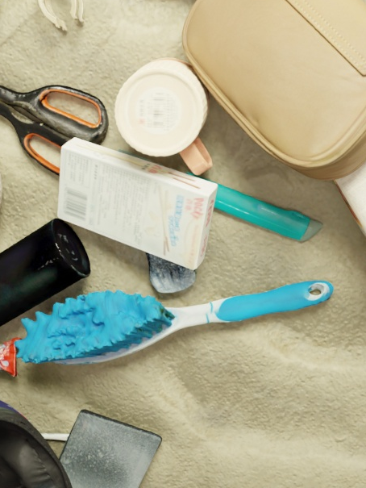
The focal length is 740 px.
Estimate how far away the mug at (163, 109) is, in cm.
68.6
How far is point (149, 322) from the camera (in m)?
0.720
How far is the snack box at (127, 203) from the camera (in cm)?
71.4
